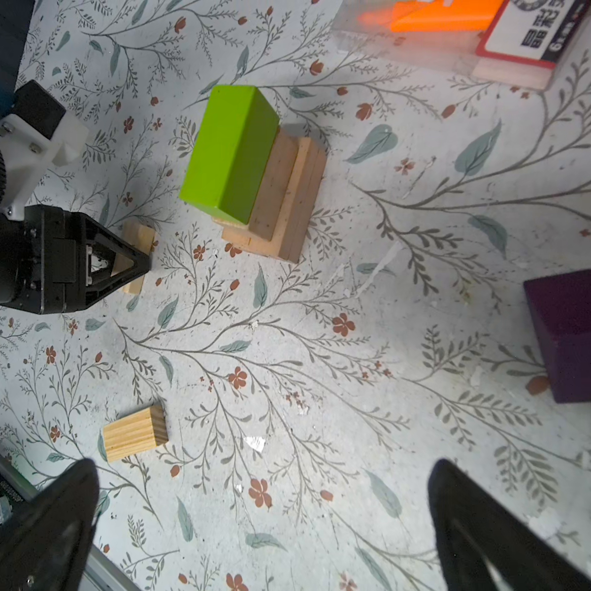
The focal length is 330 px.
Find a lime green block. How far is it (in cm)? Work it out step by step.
Position in the image: (240, 119)
Endpoints: (197, 140), (266, 161)
Apparent span = √((266 - 197)² + (161 - 140)²) = 72 px
Actual span ≈ 3.8 cm
Depth = focal length · actual span / apparent span = 330 · 3.8 / 72 = 17.4 cm
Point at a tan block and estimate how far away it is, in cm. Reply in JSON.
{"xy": [135, 434], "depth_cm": 27.3}
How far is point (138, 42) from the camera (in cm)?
36.1
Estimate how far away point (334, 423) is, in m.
0.211
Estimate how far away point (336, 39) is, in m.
0.245
